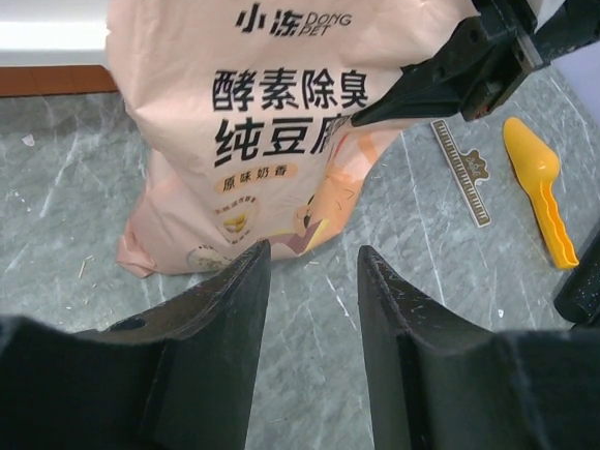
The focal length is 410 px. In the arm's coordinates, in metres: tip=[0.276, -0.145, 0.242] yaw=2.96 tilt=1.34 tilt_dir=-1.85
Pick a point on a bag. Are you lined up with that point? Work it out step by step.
Bag: at (246, 57)
Going straight down, the gripper lands at: (218, 330)
Offset right in the picture ≈ -0.032 m, after correcting for the viewing angle (in raw pixels, the point is right of the landing spot)
Offset up in the picture ≈ 0.092 m
Picture right, in the arm's axes = (cos(yaw), sin(yaw)) = (cos(2.96), sin(2.96)) = (-0.984, 0.181)
Picture up, in the arm's axes = (-sin(yaw), cos(yaw)) = (-0.181, -0.984)
Move = offset right · picture right + offset up · picture up = -0.032 · (-0.984, 0.181) + 0.092 · (-0.181, -0.984) = (0.015, -0.096) m
New position = tip + move = (0.276, -0.145) + (0.015, -0.096) = (0.291, -0.241) m
Distance to move = √(0.015² + (-0.096)²) = 0.097 m
Lined up (within 0.02 m)? 0.097 ≥ 0.02, so no
